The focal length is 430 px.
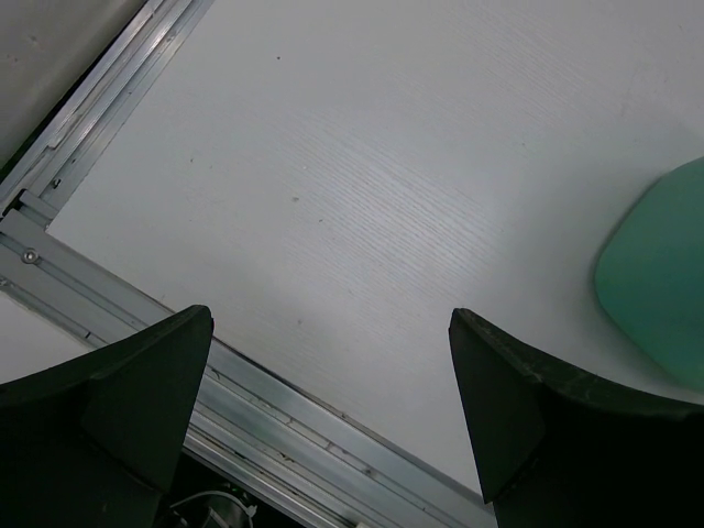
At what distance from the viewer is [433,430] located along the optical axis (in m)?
0.371

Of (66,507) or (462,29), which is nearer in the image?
(66,507)

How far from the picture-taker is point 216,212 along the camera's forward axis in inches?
14.30

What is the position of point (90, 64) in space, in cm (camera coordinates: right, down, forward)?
(-23.1, -18.6, 39.0)

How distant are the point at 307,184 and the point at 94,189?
0.176m

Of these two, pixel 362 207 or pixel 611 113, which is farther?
pixel 611 113

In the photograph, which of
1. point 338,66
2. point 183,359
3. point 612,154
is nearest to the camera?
point 183,359

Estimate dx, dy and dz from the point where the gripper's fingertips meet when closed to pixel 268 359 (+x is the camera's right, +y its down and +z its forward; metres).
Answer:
(-0.057, 0.059, 0.210)

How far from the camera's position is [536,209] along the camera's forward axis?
397mm

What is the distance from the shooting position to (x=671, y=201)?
35.9 cm

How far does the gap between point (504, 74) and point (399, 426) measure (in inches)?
13.22

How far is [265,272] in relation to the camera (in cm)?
36.4

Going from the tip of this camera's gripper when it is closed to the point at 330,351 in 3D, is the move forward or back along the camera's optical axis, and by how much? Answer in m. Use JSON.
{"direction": "forward", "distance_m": 0.216}

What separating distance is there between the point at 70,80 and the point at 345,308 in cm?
32.3

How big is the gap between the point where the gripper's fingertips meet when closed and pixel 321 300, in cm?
21.9

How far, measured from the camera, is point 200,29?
37.3 centimetres

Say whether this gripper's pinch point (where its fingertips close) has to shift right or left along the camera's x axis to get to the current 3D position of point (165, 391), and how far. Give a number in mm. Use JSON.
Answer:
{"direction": "left", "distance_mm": 42}

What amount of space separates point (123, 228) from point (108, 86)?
0.134 meters

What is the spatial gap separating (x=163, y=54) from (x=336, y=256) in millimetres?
236

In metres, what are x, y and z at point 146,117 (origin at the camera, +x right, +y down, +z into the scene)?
(-0.167, -0.128, 0.363)

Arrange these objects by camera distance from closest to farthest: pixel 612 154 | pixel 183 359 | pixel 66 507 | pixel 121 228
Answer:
pixel 66 507 < pixel 183 359 < pixel 121 228 < pixel 612 154

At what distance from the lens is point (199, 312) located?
0.141m

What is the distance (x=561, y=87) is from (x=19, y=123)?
498 millimetres

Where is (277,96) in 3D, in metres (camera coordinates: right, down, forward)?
(-0.058, -0.151, 0.377)

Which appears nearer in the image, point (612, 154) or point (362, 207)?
point (362, 207)

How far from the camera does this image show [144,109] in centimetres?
36.3

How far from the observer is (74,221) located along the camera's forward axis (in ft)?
1.146
